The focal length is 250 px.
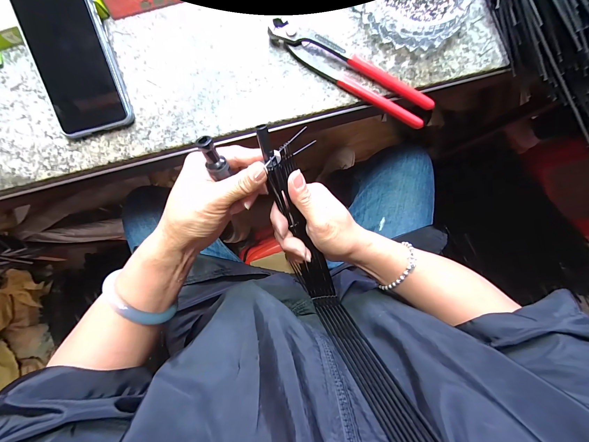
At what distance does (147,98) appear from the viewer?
0.281 metres

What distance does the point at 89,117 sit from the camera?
267 millimetres

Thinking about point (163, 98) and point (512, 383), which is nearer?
point (512, 383)

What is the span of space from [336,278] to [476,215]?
0.852 metres

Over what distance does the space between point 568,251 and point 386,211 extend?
0.878 meters

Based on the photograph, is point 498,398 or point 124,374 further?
point 124,374

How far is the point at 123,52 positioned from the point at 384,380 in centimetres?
41.9

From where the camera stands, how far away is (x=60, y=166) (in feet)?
0.903

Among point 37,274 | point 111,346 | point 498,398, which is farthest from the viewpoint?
point 37,274

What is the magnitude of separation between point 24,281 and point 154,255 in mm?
1051

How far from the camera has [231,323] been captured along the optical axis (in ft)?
0.782

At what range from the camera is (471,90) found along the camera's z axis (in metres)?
0.911

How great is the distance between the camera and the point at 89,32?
25.5 cm

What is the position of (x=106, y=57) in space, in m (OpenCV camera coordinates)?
(-0.193, -0.167, 0.261)

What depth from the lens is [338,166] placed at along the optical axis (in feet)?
2.794

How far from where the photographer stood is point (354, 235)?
0.253m

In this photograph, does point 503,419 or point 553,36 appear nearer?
point 503,419

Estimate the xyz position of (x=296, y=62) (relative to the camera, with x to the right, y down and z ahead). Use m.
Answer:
(0.002, -0.180, 0.290)

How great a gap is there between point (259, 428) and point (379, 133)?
3.478 ft

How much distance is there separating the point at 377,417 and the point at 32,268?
3.956ft

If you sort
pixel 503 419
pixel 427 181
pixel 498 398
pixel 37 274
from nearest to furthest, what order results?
pixel 503 419
pixel 498 398
pixel 427 181
pixel 37 274

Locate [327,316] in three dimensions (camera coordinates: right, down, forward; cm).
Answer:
(4.2, 11.9, 31.9)

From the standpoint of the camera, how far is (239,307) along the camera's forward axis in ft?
0.812
